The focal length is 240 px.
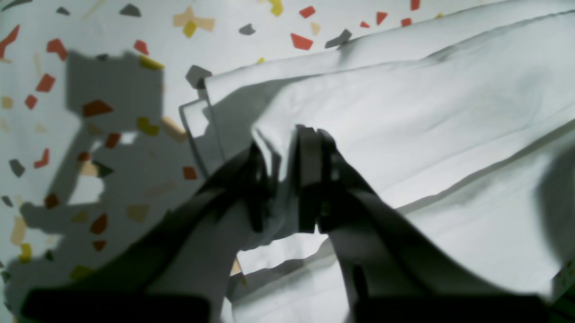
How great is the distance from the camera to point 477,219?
20.0 cm

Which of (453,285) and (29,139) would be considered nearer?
(453,285)

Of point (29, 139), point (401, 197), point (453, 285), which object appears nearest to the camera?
point (453, 285)

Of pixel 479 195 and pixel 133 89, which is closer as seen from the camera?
pixel 133 89

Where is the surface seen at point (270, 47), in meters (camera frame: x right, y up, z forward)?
(-0.014, 0.075, 0.155)

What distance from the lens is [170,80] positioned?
0.474 feet

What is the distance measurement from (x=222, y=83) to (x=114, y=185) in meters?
0.086

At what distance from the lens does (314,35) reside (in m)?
0.161

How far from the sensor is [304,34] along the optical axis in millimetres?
159

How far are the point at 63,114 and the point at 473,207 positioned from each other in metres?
0.288

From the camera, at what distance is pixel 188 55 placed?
14.6cm

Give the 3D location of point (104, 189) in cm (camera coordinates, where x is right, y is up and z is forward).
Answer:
(-10.9, -1.5, 14.0)

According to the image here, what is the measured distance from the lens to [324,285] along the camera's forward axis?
16.8 centimetres

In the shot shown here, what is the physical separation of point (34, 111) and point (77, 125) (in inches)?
0.87

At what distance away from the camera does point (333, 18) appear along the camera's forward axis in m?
0.163

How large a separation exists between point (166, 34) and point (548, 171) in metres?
0.307

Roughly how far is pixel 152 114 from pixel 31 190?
77 mm

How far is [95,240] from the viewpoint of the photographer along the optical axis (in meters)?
0.140

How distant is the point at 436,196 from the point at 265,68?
159 mm

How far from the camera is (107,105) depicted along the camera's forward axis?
0.454 feet

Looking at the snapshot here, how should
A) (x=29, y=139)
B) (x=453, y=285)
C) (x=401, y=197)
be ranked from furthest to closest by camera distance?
(x=401, y=197) > (x=29, y=139) > (x=453, y=285)

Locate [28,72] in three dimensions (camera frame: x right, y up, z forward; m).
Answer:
(-0.144, 0.050, 0.130)
